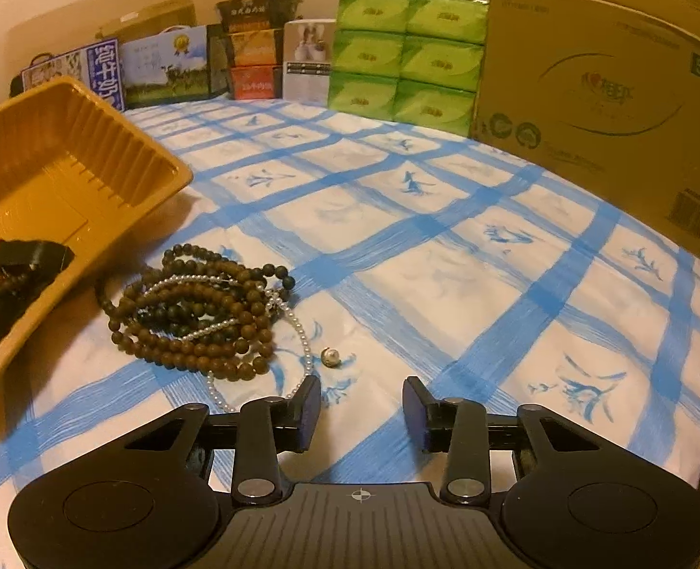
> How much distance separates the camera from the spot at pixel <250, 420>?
about 3.2 in
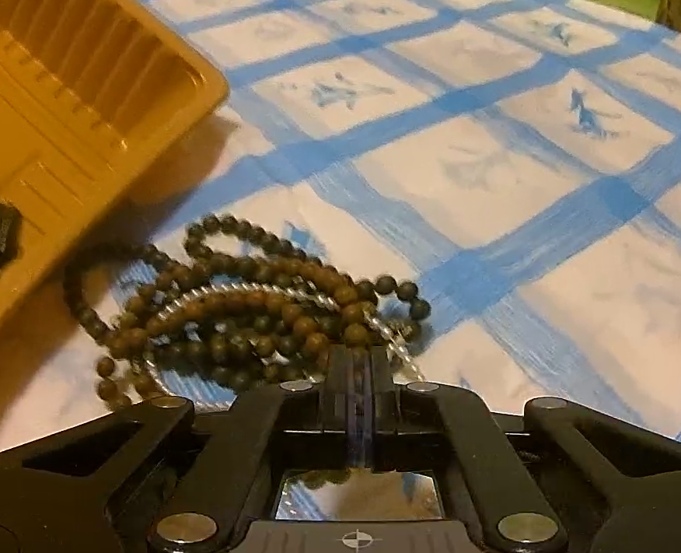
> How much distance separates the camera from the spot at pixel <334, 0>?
about 19.1 in
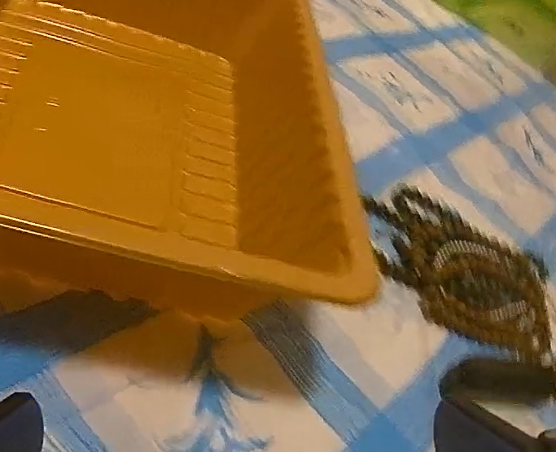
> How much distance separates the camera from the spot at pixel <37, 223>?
about 6.8 in
